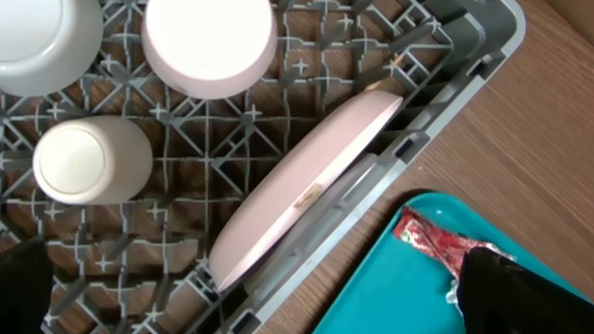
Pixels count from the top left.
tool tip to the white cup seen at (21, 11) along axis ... 24 cm
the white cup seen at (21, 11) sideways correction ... left: 17 cm
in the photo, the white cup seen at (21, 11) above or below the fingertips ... above
